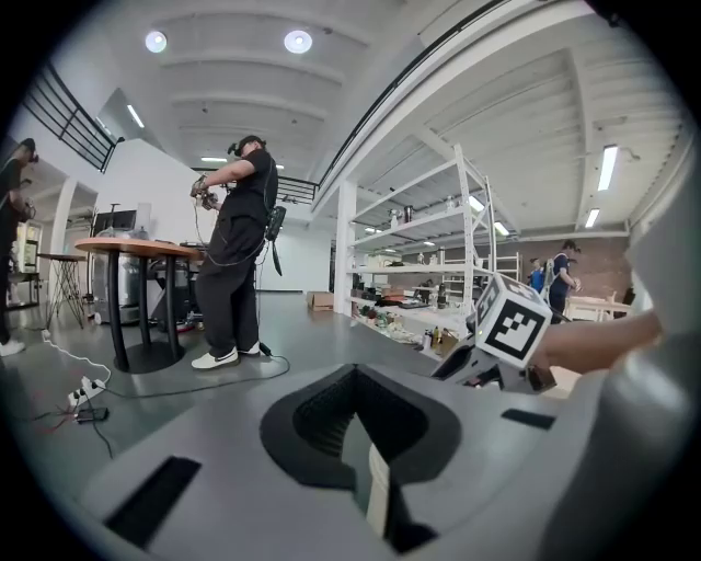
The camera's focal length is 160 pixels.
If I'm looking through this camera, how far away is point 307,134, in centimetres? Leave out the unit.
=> 444.1
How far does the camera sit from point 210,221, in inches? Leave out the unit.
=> 96.6
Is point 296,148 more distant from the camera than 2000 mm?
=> Yes.
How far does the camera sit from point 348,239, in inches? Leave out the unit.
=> 105.6
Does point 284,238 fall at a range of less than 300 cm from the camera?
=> No.
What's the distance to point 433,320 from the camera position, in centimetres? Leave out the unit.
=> 122.5
